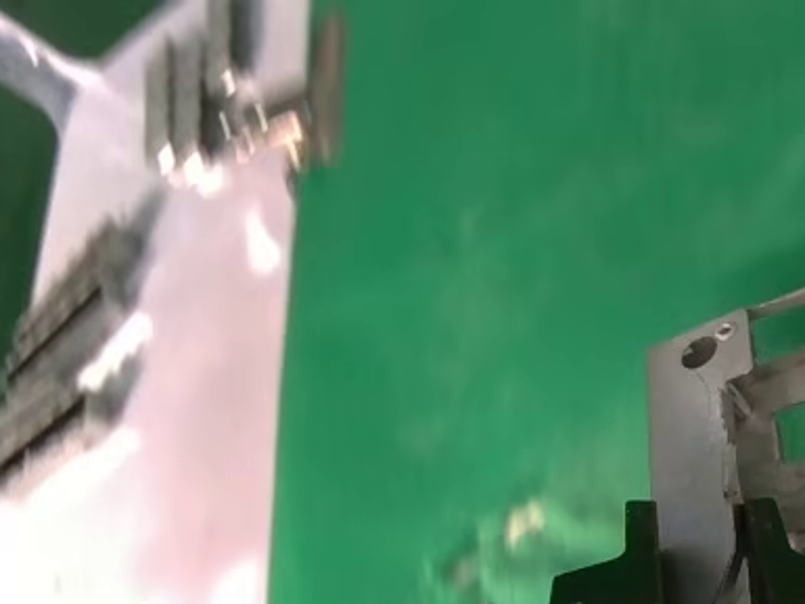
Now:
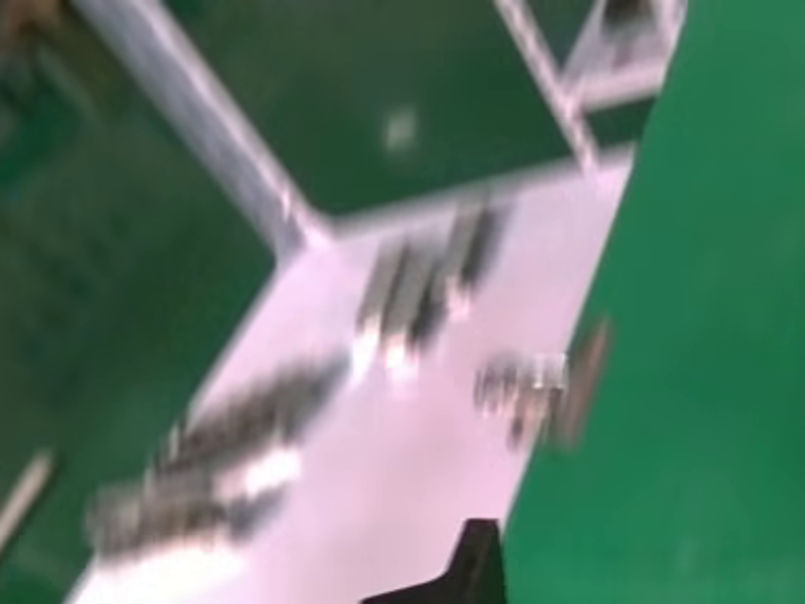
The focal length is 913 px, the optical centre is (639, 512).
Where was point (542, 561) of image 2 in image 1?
[332, 289]
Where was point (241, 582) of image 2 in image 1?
[133, 459]
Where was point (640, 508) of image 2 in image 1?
[411, 191]
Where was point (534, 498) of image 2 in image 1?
[311, 228]
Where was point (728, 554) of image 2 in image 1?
[509, 200]
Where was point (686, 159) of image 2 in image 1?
out of view
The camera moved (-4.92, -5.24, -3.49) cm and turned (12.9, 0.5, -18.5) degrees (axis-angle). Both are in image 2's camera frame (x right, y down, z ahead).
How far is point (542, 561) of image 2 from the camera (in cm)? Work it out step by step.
In image 1: (332, 289)
Lens distortion: small
Corrected for the turn = (332, 289) rotated by (-12.9, -0.5, 18.5) degrees = (387, 412)
Disparity in x = 387 - 542 = -155 px
Pixels from centre = 387 - 639 = -252 px
Depth = (focal length × move right - pixels from centre × move ahead) / disparity = (913 × (-4.92) - (-252) × (-3.49)) / (-155) = (-4491.96 - 879.48) / (-155) = -5371.44 / (-155) = 34.7 cm
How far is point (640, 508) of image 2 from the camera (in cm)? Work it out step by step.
In image 1: (411, 191)
Lens distortion: small
Corrected for the turn = (411, 191) rotated by (-12.9, -0.5, 18.5) degrees = (492, 352)
Disparity in y = 352 - 508 = -156 px
Pixels from centre = 352 - 512 = -160 px
Depth = (focal length × move down - pixels from centre × move ahead) / disparity = (913 × (-5.24) - (-160) × (-3.49)) / (-156) = (-4784.12 - 558.4) / (-156) = -5342.52 / (-156) = 34.2 cm
